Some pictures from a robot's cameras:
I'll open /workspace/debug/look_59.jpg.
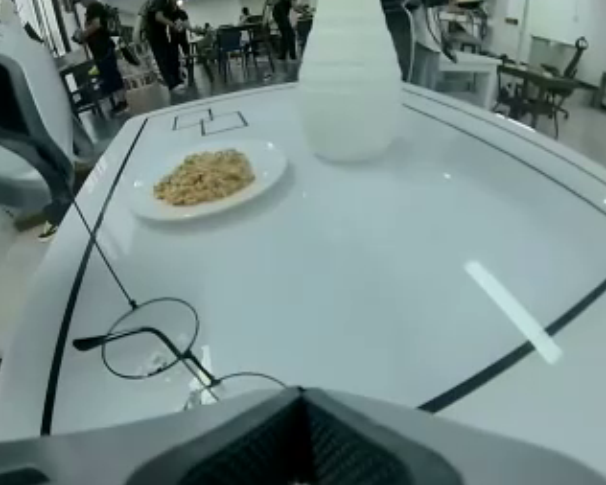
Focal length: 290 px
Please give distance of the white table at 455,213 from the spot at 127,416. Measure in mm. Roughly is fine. 242
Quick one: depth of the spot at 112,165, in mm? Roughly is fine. 347
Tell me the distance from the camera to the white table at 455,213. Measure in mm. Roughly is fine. 204
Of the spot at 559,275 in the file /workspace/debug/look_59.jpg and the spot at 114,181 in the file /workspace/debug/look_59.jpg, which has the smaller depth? spot at 559,275 in the file /workspace/debug/look_59.jpg
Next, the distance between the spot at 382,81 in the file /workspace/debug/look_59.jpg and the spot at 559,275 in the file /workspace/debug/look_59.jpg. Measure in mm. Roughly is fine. 196
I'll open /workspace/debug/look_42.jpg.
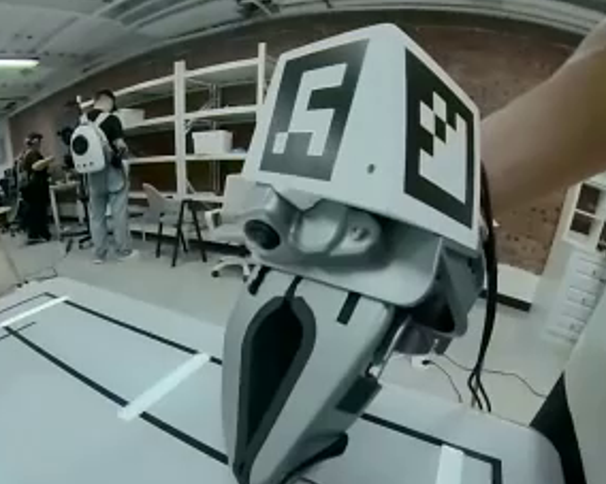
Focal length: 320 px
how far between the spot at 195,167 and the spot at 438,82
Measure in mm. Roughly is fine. 4198
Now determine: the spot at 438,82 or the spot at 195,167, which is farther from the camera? spot at 195,167
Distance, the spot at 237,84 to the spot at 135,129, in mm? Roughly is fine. 1415
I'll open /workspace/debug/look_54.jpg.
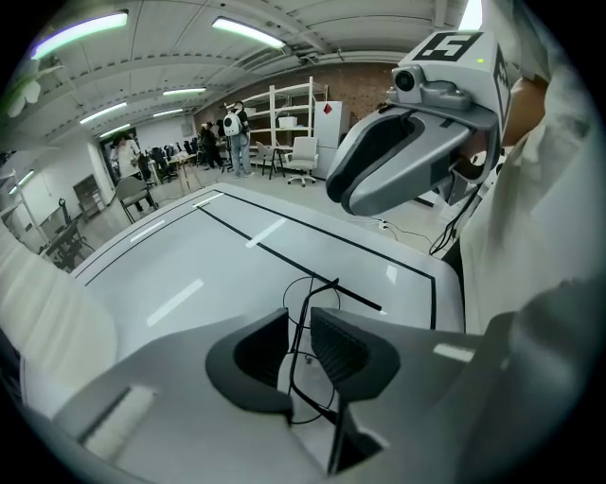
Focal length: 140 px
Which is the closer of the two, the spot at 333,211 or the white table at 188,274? white table at 188,274
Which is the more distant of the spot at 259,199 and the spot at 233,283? spot at 259,199
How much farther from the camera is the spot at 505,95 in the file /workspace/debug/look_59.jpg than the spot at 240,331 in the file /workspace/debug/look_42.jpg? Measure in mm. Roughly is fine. 2315
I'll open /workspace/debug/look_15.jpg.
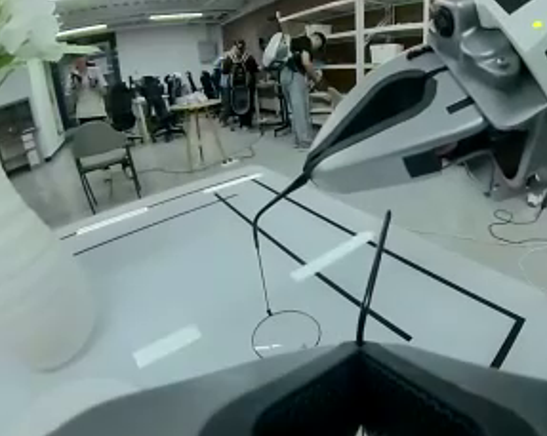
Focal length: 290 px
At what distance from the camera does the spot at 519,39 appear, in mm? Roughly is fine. 70
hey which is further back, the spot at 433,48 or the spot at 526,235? spot at 526,235
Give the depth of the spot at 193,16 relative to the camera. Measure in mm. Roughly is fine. 5271
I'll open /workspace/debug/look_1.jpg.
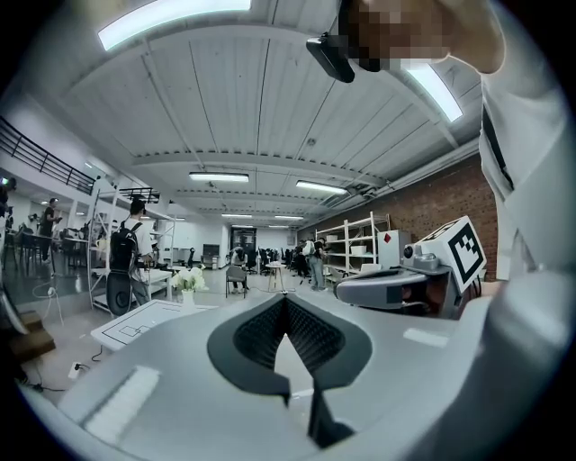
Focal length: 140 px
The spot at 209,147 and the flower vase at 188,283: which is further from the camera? spot at 209,147
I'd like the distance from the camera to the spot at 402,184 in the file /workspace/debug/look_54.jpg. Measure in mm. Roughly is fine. 68
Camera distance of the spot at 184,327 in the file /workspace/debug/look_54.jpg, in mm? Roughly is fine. 102
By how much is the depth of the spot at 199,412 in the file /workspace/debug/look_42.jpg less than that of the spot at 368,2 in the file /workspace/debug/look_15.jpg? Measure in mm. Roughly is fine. 2800
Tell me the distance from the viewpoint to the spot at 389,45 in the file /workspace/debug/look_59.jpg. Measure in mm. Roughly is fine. 209
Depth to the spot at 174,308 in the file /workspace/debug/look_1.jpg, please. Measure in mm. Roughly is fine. 680
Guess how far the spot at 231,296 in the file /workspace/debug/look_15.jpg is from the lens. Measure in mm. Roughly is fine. 280
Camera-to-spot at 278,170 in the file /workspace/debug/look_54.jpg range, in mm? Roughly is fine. 3383
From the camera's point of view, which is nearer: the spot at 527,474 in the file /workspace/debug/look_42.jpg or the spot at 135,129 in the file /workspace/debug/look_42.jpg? spot at 527,474 in the file /workspace/debug/look_42.jpg
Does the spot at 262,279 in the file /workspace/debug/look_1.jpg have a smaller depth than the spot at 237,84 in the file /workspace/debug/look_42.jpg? Nope
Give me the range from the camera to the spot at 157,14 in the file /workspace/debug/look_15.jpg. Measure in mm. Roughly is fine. 5101
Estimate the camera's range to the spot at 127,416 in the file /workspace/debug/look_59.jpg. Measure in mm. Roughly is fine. 110
